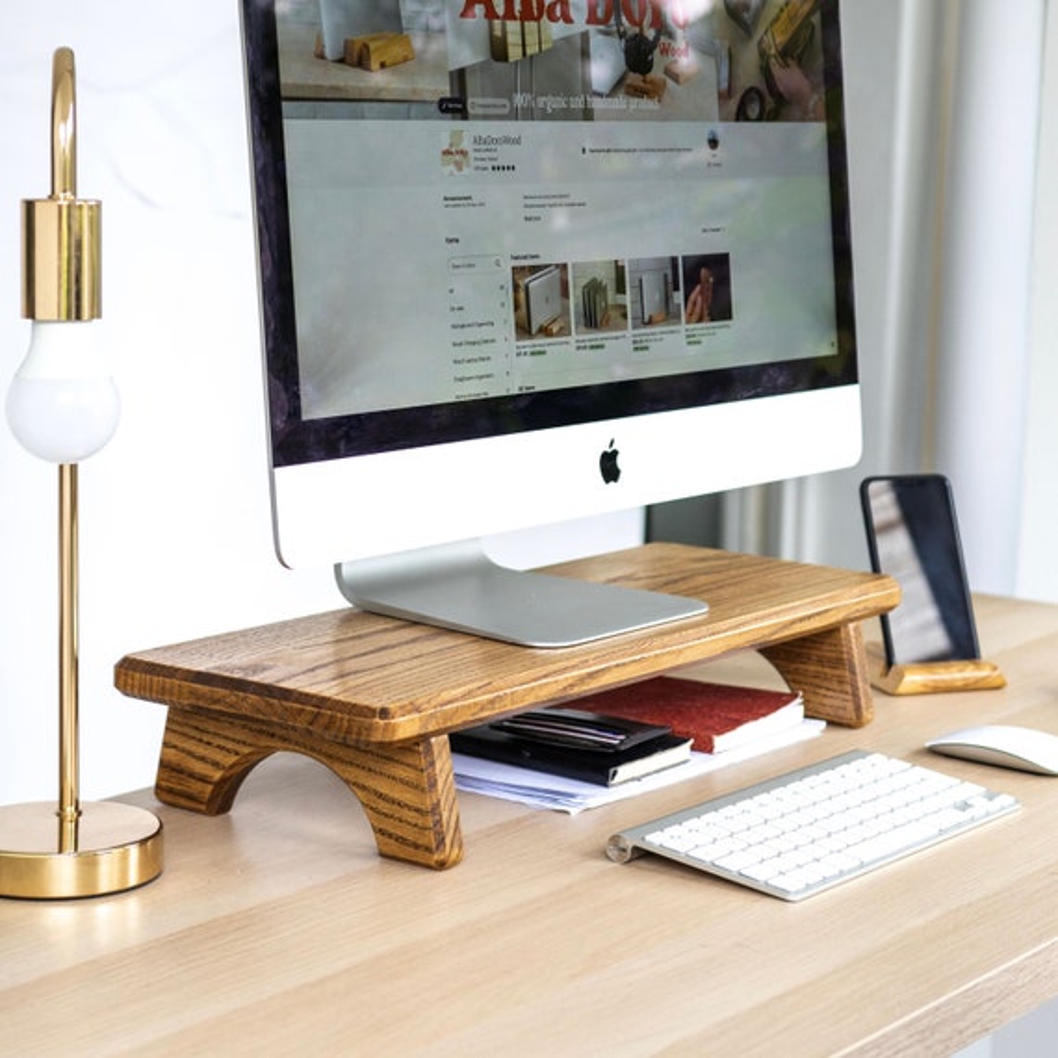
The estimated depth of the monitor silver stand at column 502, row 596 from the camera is 1.8 m.
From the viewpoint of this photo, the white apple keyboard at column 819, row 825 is 1.6 m away.
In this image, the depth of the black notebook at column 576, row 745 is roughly 1.7 m.
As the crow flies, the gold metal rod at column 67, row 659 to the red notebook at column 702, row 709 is 0.5 m.
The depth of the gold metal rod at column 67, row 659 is 1.5 m.
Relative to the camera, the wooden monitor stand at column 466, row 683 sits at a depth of 1.6 m.
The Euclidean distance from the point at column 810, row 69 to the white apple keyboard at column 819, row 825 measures 0.6 m.
